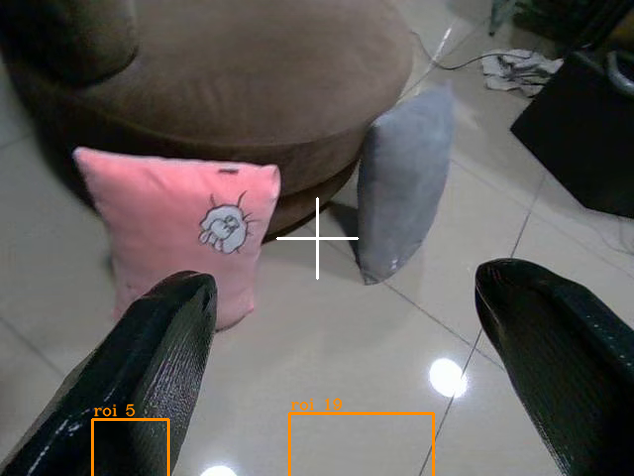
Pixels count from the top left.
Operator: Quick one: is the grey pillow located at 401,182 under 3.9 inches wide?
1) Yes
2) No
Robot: 2
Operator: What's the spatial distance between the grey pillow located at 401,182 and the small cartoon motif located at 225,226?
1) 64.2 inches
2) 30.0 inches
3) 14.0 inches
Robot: 3
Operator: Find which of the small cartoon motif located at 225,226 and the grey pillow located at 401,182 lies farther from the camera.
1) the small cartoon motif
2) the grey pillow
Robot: 2
